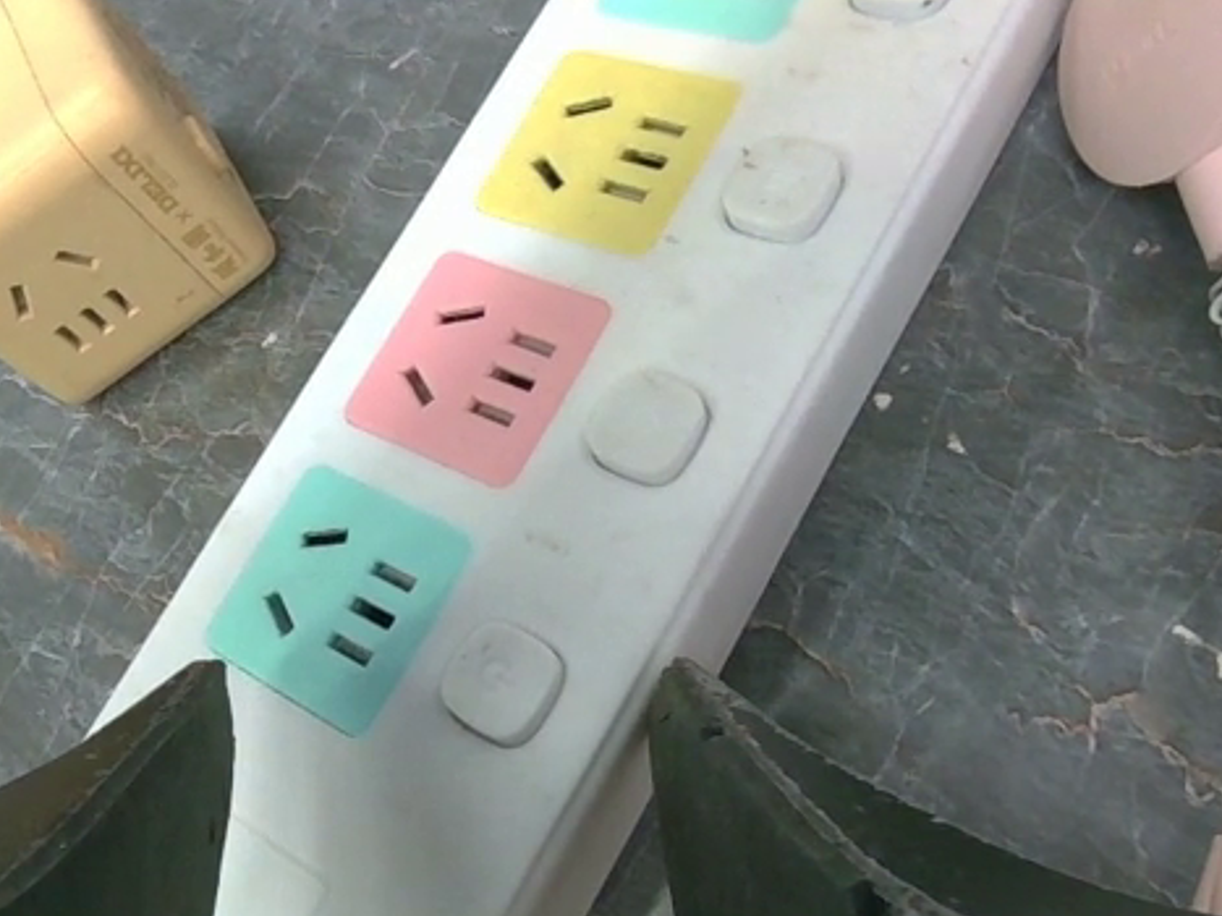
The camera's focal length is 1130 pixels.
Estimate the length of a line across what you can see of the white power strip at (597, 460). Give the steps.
Real size ~ 7.9 cm
Opposite edges: (346, 323), (778, 559)
Size in the image = sqrt((778 - 346)**2 + (559 - 323)**2) = 492 px
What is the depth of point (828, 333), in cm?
15.6
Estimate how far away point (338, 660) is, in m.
0.166
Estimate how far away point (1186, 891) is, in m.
0.143
